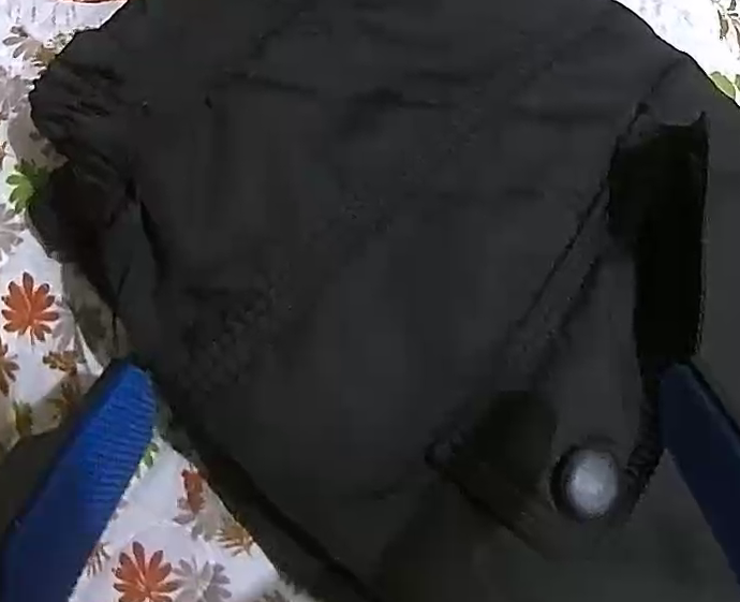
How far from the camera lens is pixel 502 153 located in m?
0.152

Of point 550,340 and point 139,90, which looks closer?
point 139,90

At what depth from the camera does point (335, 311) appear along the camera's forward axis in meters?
0.130

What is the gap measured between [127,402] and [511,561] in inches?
3.45

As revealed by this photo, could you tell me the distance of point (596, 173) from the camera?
0.161 m

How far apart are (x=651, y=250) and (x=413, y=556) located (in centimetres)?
9.5

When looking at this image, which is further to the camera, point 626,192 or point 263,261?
point 626,192

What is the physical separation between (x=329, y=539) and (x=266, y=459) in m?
0.022

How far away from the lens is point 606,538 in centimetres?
14.2

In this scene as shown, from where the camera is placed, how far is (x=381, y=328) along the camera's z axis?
0.134 metres

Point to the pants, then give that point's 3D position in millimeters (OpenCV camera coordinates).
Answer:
(404, 174), at (8, -28, 142)

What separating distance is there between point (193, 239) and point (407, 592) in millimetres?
85

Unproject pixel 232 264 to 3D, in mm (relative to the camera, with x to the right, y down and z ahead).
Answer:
(-26, -7, 124)

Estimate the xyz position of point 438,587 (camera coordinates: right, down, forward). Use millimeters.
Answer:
(14, 62, 133)

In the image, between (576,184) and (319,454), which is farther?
(576,184)

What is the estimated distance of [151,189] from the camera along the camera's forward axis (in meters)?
0.119

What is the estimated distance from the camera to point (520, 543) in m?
0.138

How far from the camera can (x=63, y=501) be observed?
83 millimetres
